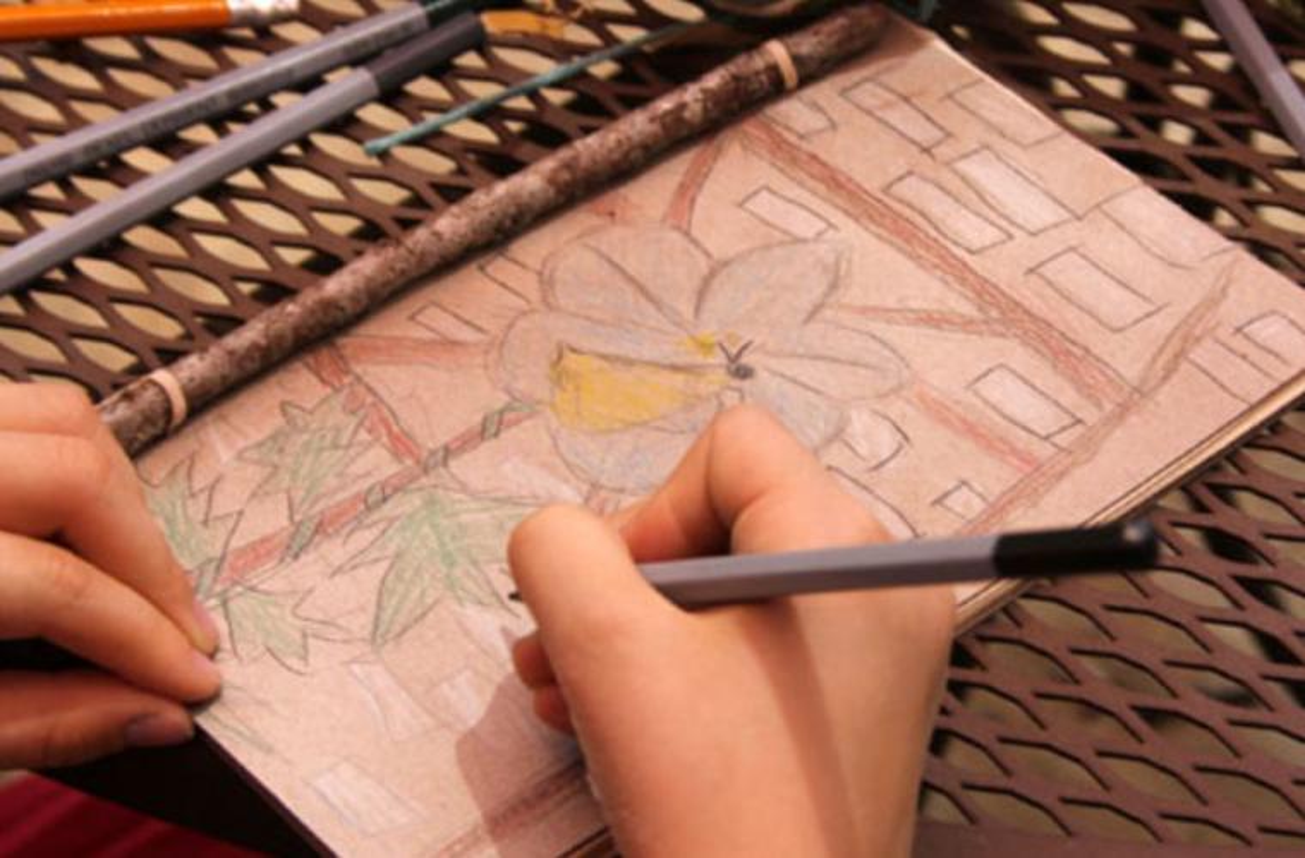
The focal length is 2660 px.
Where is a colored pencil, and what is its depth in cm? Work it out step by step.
Pixel: (904, 567)
Edge pixels: (517, 598), (1156, 546)
Size in pixels = √((1156 - 517)² + (598 - 546)²) = 641 px
Physical size ≈ 11.0 cm
Depth = focal length × physical size / size in pixels = 2660 × 11.0 / 641 = 45.6 cm
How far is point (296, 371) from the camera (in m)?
0.581
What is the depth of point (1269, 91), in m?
0.630
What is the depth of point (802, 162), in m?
0.621
